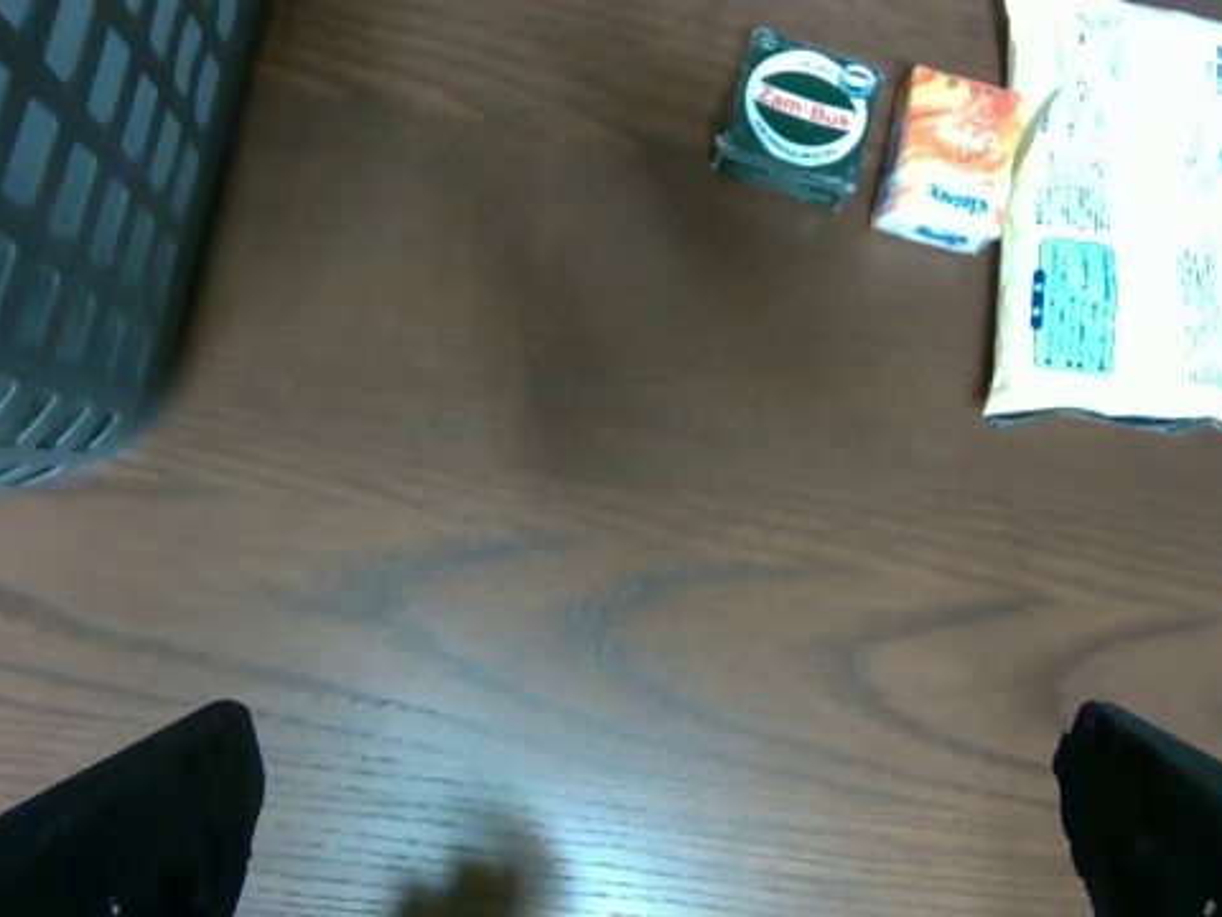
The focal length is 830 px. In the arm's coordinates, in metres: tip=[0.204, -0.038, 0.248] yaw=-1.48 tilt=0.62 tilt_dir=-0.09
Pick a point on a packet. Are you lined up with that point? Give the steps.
Packet: pixel (1131, 227)
Where the gripper would land if lowered straight down: (567, 633)
Gap right in the image ≈ 0.242 m
Gap up in the image ≈ 0.179 m
Image right, in the arm's axes = (cos(yaw), sin(yaw)) = (cos(-1.48), sin(-1.48)) = (0.091, -0.996)
Image up, in the arm's axes = (-sin(yaw), cos(yaw)) = (0.996, 0.091)
Move = gap right · image right + gap up · image up = 0.242 · (0.091, -0.996) + 0.179 · (0.996, 0.091) = (0.200, -0.225) m
Goal = tip + move = (0.204, -0.038) + (0.200, -0.225) = (0.404, -0.263) m
Distance to move = √(0.200² + (-0.225)²) = 0.301 m
Lined up (within 0.02 m)? 0.301 ≥ 0.02, so no
